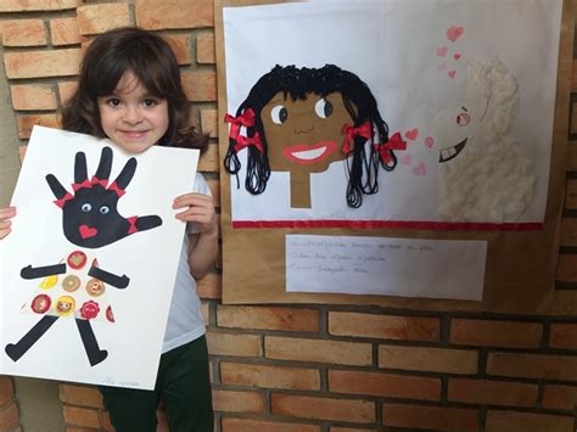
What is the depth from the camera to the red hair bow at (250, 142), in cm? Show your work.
Opposite edges: (234, 146), (263, 146)
Real span across the view: about 6.1 cm
Apparent span = 263 - 234 = 29 px
Focal length: about 470 px
Distance = focal length * real span / apparent span = 470 * 6.1 / 29 = 98.9 cm
